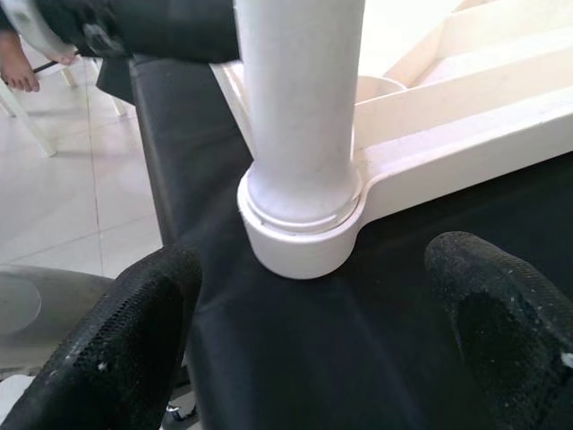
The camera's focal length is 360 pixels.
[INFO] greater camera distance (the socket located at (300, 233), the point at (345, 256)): point at (345, 256)
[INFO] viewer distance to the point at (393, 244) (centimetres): 17.4
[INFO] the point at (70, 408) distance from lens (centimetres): 5.5
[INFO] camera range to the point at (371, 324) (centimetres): 15.1
